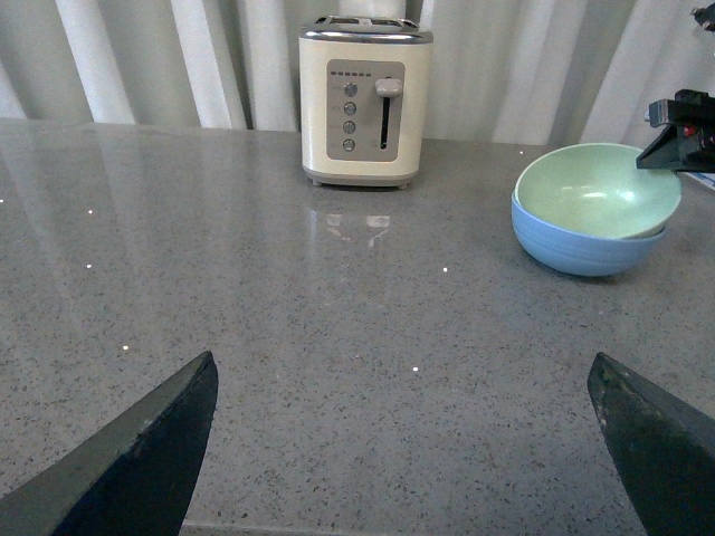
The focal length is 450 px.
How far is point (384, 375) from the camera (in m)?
0.303
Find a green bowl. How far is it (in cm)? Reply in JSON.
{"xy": [587, 189], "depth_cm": 45.5}
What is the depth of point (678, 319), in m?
0.369
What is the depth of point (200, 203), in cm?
52.6
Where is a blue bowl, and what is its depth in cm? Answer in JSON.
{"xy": [577, 254], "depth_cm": 37.8}
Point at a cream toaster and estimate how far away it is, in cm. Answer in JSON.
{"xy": [363, 64], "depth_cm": 47.7}
